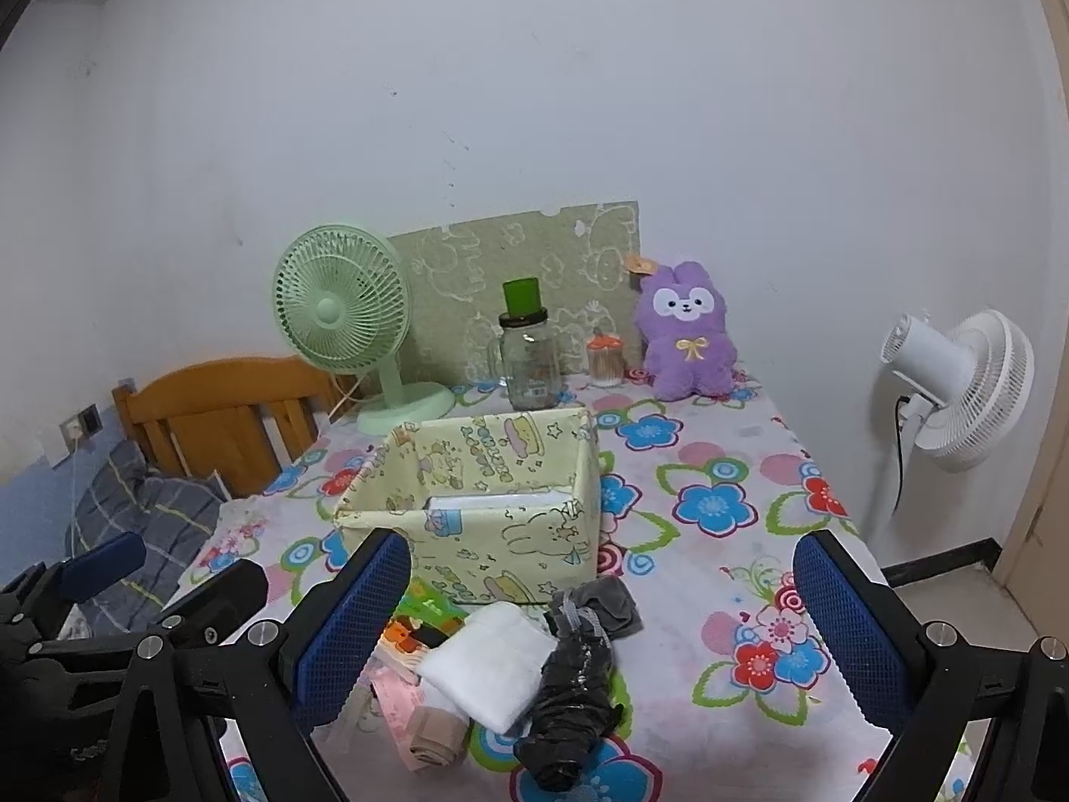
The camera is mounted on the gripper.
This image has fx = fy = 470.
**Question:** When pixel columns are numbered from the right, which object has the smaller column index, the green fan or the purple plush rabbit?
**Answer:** The purple plush rabbit

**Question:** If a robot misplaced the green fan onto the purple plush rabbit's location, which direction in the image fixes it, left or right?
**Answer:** Left

